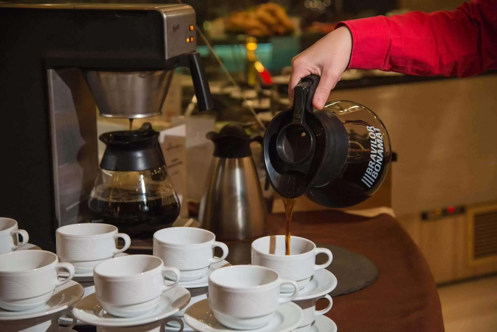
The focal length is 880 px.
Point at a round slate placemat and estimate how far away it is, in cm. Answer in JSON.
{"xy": [340, 267], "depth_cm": 141.4}
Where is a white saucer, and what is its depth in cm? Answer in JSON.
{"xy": [106, 319], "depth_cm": 108.7}
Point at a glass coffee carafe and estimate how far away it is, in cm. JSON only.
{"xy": [133, 184], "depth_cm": 150.4}
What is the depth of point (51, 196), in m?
1.476
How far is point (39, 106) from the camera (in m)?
1.460
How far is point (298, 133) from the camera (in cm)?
118.1
